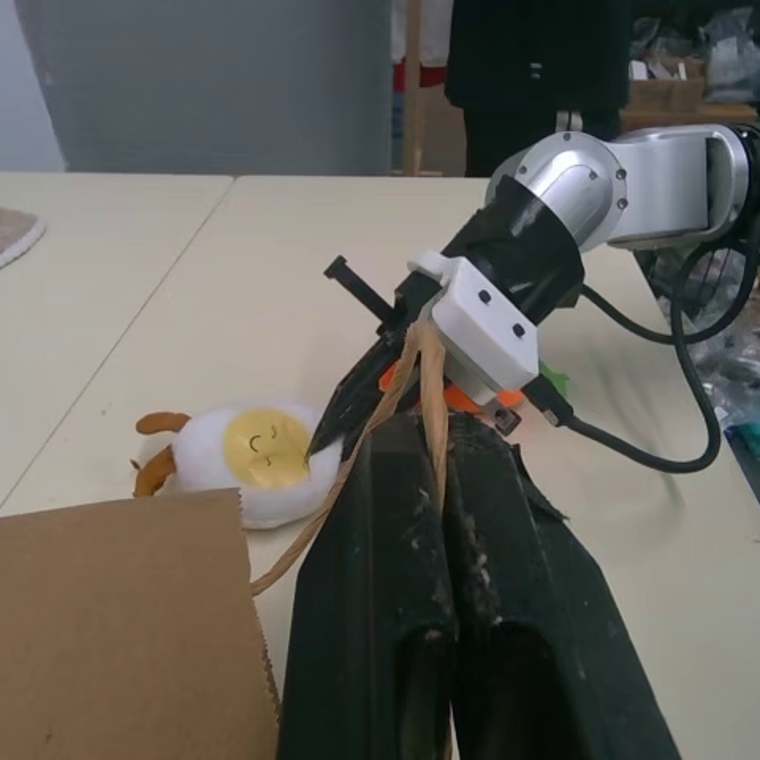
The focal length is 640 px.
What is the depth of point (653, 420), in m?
0.37
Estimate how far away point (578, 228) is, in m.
0.28
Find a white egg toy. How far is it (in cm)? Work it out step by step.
Position in the image: (250, 450)
Endpoints: (143, 466), (338, 466)
Span in pixels = 338 − 143 = 195 px
True span ≈ 9.9 cm
Distance from the camera = focal length × true span ÷ span in pixels = 640 × 9.9 ÷ 195 = 32.5 cm
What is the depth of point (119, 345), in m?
0.45
